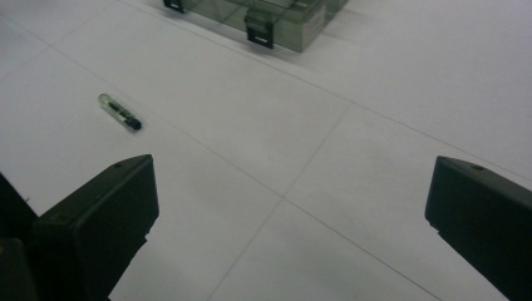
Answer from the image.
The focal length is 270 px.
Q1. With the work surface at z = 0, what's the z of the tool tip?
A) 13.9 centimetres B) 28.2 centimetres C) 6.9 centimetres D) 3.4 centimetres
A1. C

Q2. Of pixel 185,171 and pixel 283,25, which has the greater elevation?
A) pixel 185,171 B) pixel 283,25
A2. B

